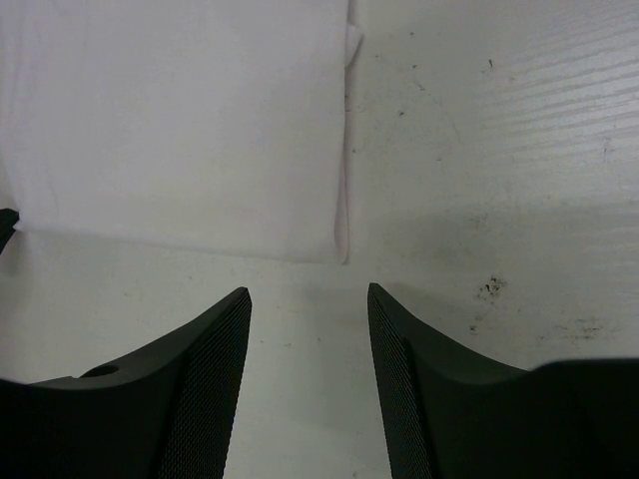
Operator: Using depth, how far is the spot at (93, 167) from the spot at (508, 157)? [centimeters] Format: JSON
Robot: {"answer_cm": 27.5}
Operator: which one is more distant the spot at (23, 41) or the spot at (560, 175)
Format: JSON
Robot: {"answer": "spot at (23, 41)"}
Operator: What's the camera's distance to the spot at (613, 149)? [centimeters] Format: JSON
Robot: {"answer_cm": 12.1}
Operator: From the camera, how far is the spot at (156, 456)? [centimeters] Format: JSON
Robot: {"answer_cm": 6.9}
Operator: For this image, determine the depth of the spot at (304, 349). [centimeters] Format: JSON
Robot: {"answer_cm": 19.7}
Operator: If I'm looking through this camera, how far away is the spot at (508, 157)? [centimeters] Format: JSON
Robot: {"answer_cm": 13.7}
